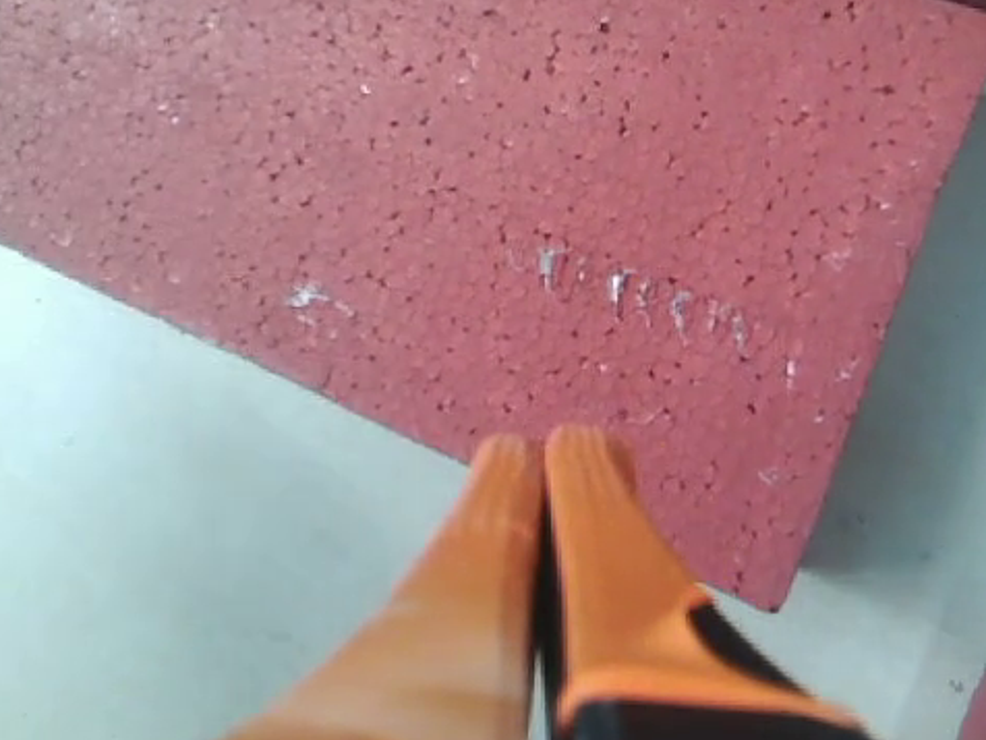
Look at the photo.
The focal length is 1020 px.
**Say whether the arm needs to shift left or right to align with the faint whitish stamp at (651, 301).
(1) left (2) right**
(2)

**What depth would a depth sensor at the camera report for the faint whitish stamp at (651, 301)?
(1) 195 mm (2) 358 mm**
(1)

